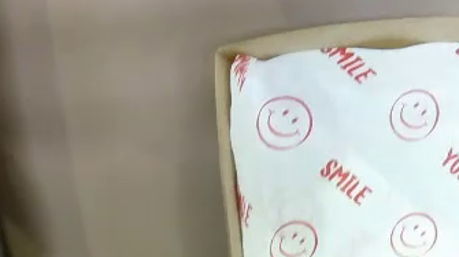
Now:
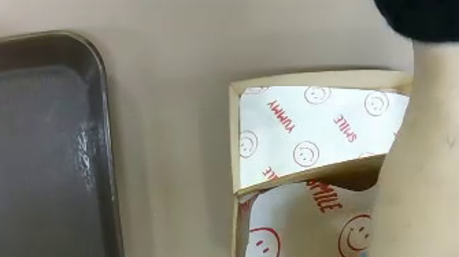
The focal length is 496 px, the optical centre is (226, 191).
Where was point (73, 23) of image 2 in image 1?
out of view
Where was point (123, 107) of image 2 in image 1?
out of view
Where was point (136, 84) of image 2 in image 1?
out of view
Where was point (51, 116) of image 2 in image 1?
out of view
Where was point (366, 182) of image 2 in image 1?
on the gripper
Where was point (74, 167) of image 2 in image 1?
out of view
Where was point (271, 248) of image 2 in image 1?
moved
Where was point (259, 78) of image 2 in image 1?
out of view
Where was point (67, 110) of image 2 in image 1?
out of view
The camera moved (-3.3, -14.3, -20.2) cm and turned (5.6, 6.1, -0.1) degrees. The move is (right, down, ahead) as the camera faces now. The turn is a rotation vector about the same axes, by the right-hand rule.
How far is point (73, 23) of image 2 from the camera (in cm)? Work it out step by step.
Match in image 1: out of view, so can't triangulate
Depth by eye ≈ 31.1 cm
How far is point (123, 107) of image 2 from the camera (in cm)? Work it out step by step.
Match in image 1: out of view, so can't triangulate
Depth by eye ≈ 32.3 cm
